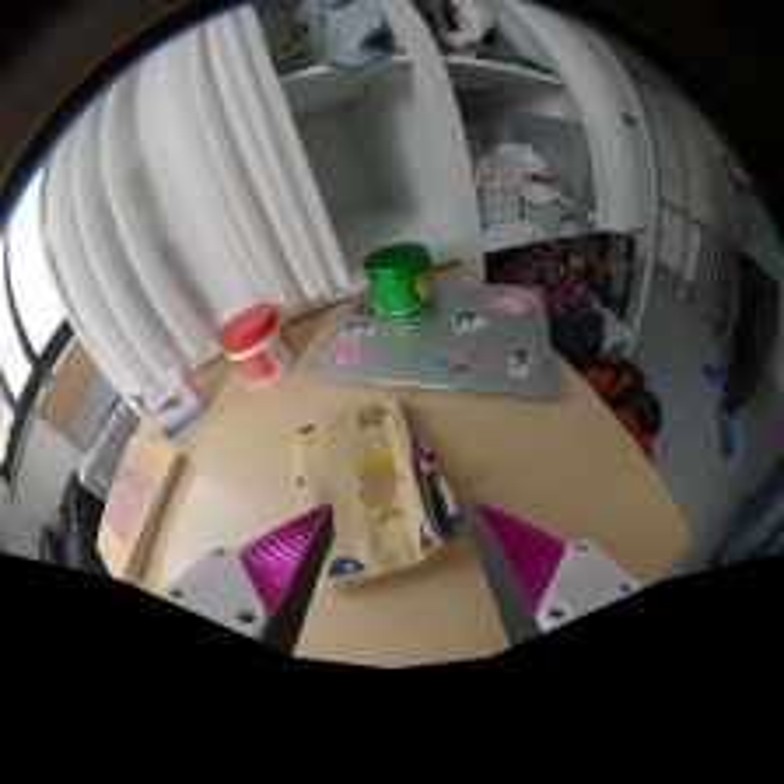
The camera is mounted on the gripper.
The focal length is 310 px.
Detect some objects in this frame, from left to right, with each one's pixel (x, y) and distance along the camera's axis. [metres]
1. white jar with red lid: [253, 341], 0.379 m
2. white shelf: [365, 229], 0.675 m
3. yellow fabric pouch: [383, 488], 0.260 m
4. green plastic jar: [400, 281], 0.371 m
5. silver laptop: [481, 337], 0.364 m
6. white shelf: [516, 232], 0.531 m
7. clear plastic bag: [530, 162], 0.469 m
8. colorful patterned bag: [568, 299], 0.689 m
9. white shelf: [614, 334], 0.949 m
10. red and black bag: [621, 386], 0.889 m

